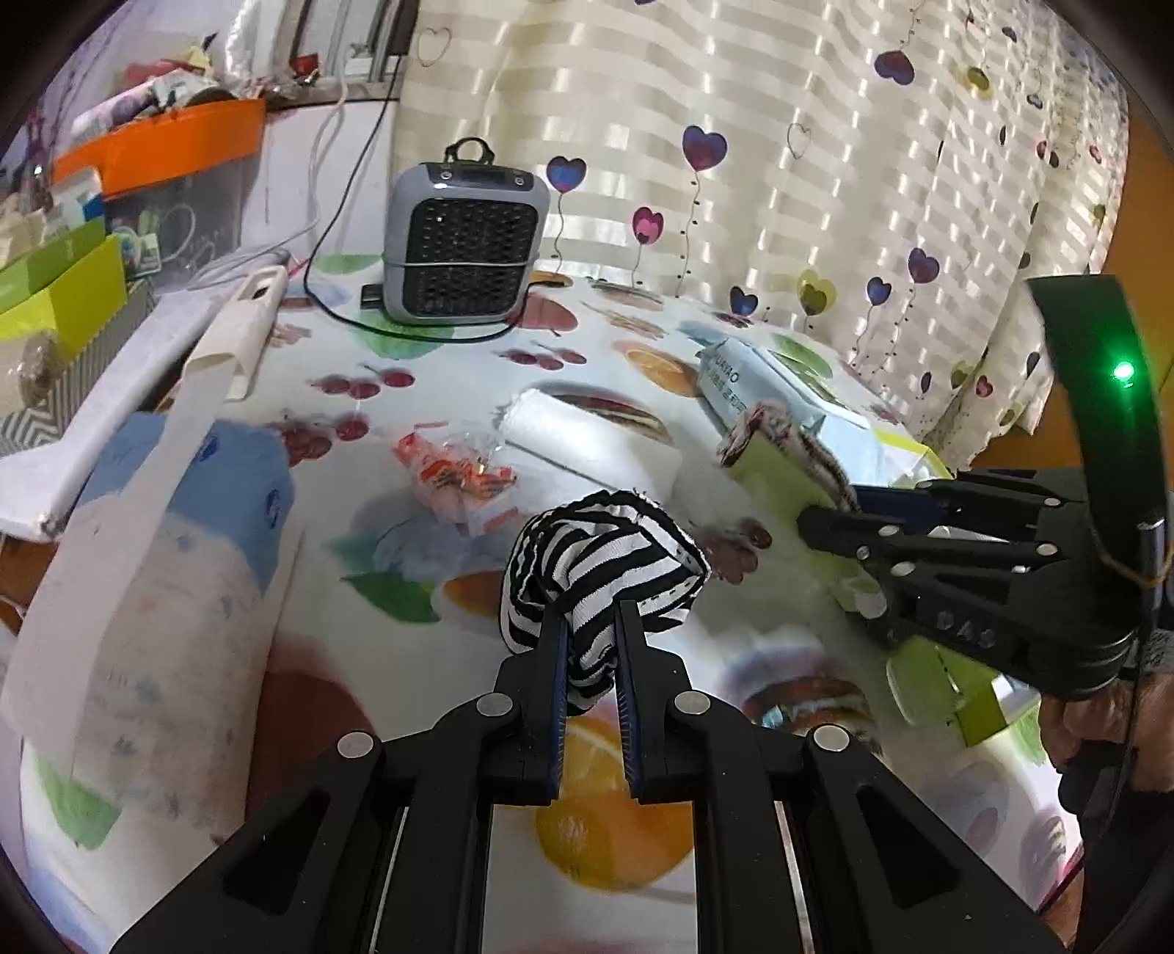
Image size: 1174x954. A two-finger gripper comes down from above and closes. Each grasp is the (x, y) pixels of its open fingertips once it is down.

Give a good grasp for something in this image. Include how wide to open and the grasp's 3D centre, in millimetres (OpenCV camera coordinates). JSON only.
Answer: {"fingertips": [[405, 524], [494, 457]], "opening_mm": 64, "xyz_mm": [-64, -5, 213]}

